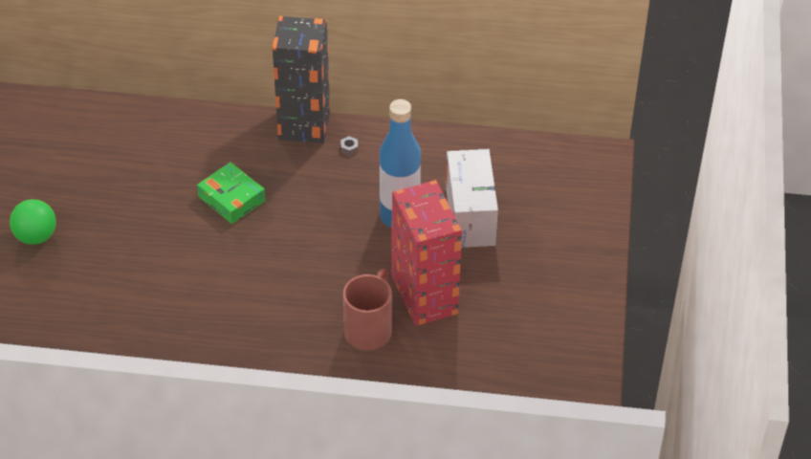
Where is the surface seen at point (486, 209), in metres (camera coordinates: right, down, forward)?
(0.118, -0.029, 2.657)

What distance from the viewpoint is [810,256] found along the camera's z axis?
3.741 meters

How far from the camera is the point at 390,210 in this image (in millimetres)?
2712

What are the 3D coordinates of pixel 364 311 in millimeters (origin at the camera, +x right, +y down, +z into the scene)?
(-56, 114, 2524)

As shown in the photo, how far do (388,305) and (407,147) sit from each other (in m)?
0.241

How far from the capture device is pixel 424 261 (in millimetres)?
2513

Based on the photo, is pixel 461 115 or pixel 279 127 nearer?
pixel 279 127

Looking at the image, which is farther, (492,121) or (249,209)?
(492,121)

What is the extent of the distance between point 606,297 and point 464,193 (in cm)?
25.9

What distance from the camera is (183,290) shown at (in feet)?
8.721

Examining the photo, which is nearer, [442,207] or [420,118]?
[442,207]

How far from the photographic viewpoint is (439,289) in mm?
2573

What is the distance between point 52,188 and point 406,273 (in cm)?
59.5

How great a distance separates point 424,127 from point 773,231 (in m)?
0.972

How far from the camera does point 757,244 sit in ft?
6.758

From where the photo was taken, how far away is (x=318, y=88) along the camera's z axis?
276.1cm

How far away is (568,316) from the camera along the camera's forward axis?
103.62 inches

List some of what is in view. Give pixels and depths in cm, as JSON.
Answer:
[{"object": "ball", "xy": [32, 222], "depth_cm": 266.6}, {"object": "box", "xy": [301, 78], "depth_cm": 274.9}]
